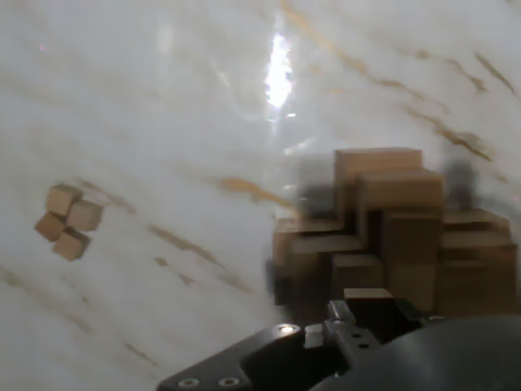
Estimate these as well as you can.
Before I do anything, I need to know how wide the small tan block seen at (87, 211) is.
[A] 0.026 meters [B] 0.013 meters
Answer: A
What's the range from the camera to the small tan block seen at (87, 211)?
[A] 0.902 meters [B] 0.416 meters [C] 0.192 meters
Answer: B
